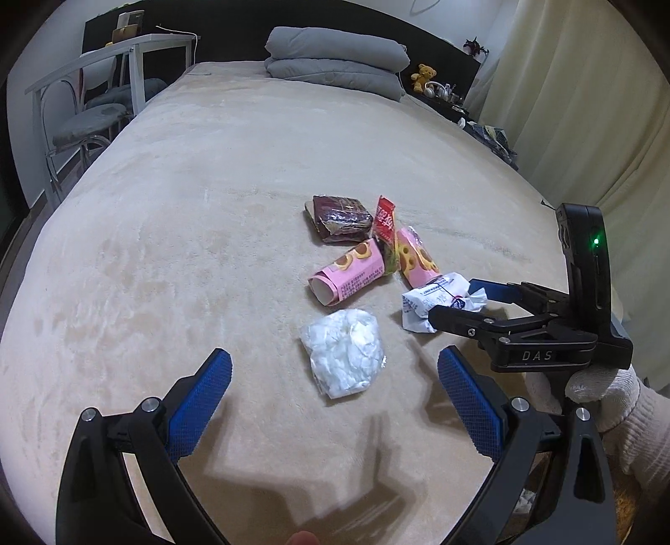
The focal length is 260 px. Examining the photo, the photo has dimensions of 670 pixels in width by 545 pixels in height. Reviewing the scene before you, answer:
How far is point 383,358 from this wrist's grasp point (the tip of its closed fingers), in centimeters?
4.4

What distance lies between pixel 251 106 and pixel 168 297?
1.742 ft

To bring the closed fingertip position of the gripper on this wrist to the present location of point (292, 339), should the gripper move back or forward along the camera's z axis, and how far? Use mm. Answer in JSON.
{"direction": "forward", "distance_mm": 52}

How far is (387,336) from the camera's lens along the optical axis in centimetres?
20.7

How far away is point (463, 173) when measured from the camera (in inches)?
19.97

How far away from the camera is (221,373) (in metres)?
0.100

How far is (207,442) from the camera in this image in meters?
0.120

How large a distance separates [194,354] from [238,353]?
0.102 ft

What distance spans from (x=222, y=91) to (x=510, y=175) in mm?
1056

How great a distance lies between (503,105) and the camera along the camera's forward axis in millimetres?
1270

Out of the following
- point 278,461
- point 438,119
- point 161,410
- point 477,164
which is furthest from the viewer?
point 438,119

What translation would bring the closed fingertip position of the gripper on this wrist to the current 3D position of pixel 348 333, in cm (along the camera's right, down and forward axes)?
(0.7, -0.3, 2.4)

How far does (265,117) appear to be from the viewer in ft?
1.454

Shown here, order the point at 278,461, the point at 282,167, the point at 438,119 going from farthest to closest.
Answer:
the point at 438,119, the point at 282,167, the point at 278,461

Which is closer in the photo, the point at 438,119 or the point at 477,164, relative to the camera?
the point at 477,164

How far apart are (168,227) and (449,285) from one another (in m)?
0.264

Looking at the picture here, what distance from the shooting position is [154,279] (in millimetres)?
175

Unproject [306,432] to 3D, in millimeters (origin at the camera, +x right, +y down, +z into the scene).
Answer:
(-19, 96, 143)

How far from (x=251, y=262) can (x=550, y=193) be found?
171.9 centimetres

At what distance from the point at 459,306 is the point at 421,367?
2.43 inches

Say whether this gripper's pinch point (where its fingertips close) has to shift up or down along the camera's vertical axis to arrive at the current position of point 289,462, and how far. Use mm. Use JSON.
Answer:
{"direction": "down", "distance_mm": 76}

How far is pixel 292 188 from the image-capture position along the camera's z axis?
0.931 feet

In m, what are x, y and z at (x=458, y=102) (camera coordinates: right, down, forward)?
(1.025, -1.495, 1.629)

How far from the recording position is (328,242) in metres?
0.245

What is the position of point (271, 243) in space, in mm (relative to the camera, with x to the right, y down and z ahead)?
(-59, -33, 227)

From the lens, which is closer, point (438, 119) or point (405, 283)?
point (405, 283)
